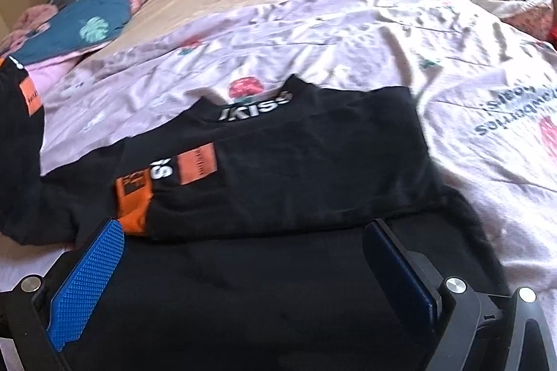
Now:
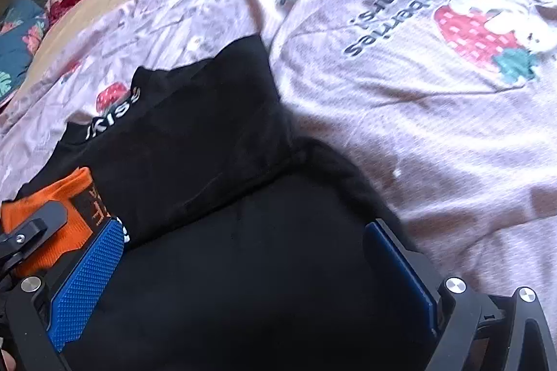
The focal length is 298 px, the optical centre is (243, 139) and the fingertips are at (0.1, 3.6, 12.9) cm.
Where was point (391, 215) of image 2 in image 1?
[497, 259]
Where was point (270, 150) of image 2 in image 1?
[422, 189]
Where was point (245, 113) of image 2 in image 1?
[402, 152]
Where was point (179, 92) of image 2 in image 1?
[336, 112]
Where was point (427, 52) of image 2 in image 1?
[531, 150]
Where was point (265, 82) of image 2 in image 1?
[419, 133]
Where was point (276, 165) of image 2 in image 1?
[424, 202]
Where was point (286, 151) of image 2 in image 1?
[434, 193]
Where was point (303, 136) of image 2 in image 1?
[448, 186]
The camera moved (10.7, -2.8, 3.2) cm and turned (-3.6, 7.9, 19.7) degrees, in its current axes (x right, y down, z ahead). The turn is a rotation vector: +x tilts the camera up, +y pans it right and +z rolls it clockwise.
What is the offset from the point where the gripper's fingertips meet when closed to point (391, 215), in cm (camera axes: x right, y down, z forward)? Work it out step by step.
In image 1: (497, 259)
Lens distortion: significant, but it mostly cancels in the depth
Corrected for the turn = (497, 259) rotated by (3.6, -7.9, -19.7) degrees = (450, 152)
Parallax in y = 152 - 215 = -63 px
Pixels from centre = 152 - 139 = 13 px
Depth = (focal length * move down - pixels from centre * move ahead) / parallax = (298 * (-2.8) - 13 * 3.2) / (-63) = (-834.4 - 41.6) / (-63) = -876 / (-63) = 13.9 cm
Right of the camera ≈ 7.8 cm
Down from the camera ≈ 4.0 cm
Offset = (right, down, depth) - fingertips = (7.8, 4.0, 13.9) - (0.1, 3.6, 12.9) = (7.7, 0.4, 1.0) cm
Is that point where the fingertips would close? no
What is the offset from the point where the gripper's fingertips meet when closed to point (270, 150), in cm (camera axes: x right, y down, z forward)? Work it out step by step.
In image 1: (422, 189)
Lens distortion: too large to triangulate
Depth by eye ≈ 21.0 cm
Right of the camera = (x - centre x) * depth / focal length = (270 - 243) * 21.0 / 298 = 1.9 cm
Down from the camera = (y - centre y) * depth / focal length = (150 - 139) * 21.0 / 298 = 0.8 cm
Offset = (right, down, depth) - fingertips = (1.9, 0.8, 21.0) - (0.1, 3.6, 12.9) = (1.8, -2.8, 8.1) cm
Is that point where the fingertips would close? no
